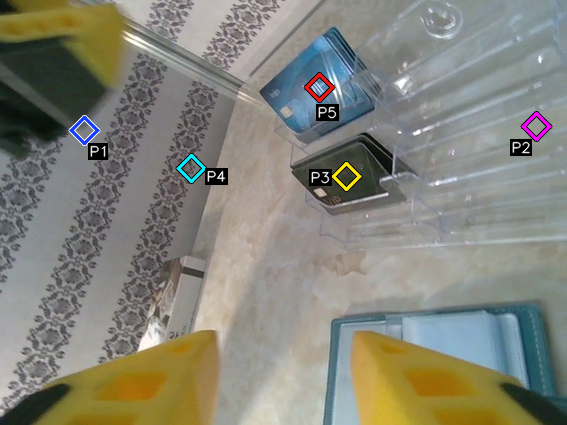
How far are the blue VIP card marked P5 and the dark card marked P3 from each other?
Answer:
6.6 cm
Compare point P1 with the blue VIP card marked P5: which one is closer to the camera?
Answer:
the blue VIP card marked P5
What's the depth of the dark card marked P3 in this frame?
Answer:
26.1 cm
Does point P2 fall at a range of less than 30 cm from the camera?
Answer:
yes
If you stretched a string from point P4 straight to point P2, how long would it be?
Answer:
73.2 cm
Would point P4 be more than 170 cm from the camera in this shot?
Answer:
no
